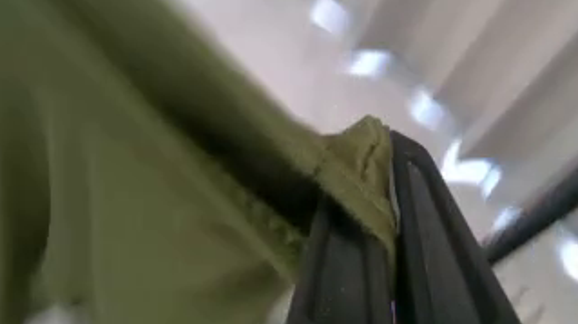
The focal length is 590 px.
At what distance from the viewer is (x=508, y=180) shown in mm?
1433

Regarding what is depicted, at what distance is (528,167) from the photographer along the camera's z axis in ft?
4.51

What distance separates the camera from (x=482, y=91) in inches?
56.55

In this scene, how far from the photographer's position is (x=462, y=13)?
1385 mm

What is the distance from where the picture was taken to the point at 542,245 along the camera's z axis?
143.4 cm

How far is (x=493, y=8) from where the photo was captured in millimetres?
1313

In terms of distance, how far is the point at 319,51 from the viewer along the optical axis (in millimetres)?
1595

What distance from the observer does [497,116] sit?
1.34 meters

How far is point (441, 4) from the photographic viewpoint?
4.652ft

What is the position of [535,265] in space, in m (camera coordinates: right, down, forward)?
(0.607, 0.254, 1.399)
